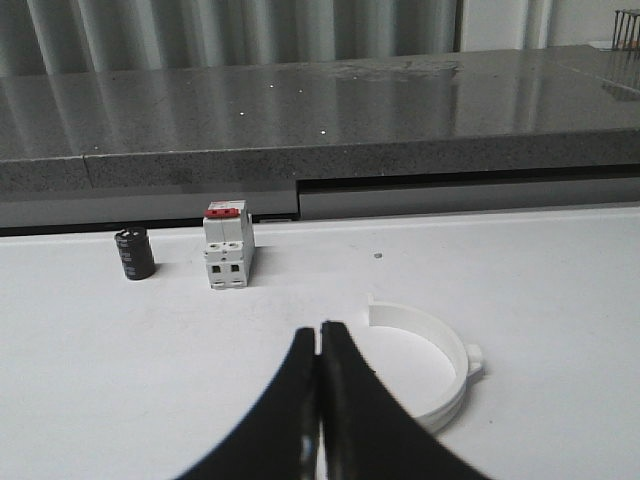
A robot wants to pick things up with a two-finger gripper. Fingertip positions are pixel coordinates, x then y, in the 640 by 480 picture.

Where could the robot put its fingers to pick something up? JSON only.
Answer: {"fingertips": [[423, 350], [466, 343]]}

